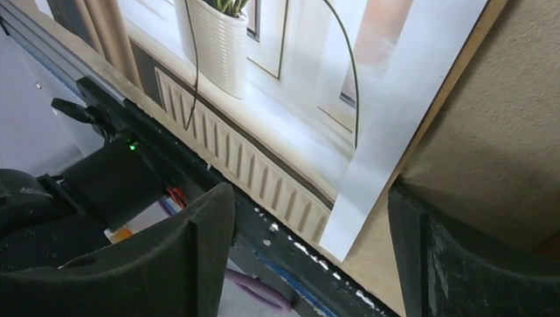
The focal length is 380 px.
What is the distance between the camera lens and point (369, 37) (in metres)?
0.11

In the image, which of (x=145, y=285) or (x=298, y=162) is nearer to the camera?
(x=145, y=285)

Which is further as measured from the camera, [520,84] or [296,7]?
[296,7]

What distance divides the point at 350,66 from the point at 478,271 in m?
0.08

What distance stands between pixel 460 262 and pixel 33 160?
66.6cm

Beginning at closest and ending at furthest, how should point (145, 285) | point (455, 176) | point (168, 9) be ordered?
1. point (145, 285)
2. point (455, 176)
3. point (168, 9)

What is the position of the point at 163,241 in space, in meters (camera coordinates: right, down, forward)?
(-0.026, 0.019, 0.090)

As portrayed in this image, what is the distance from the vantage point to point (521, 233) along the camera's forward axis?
0.11 m

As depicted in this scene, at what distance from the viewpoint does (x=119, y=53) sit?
0.26 meters

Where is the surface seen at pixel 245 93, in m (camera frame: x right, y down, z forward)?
(-0.015, -0.030, 0.180)

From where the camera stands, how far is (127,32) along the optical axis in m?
0.23

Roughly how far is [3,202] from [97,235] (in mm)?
61

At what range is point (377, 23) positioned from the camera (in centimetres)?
10.5

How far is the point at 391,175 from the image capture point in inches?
5.56

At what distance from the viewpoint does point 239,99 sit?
0.19 metres

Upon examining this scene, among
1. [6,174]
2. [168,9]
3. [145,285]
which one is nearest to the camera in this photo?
[145,285]

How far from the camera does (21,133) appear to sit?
56.3 cm

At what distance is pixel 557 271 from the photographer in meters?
0.06

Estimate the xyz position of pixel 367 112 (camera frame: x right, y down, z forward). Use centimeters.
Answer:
(3.1, -1.6, 13.0)

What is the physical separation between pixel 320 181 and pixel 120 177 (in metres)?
0.19

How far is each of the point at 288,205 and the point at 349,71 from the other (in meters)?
0.11

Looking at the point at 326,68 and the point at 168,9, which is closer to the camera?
the point at 326,68

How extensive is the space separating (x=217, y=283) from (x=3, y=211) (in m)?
0.20
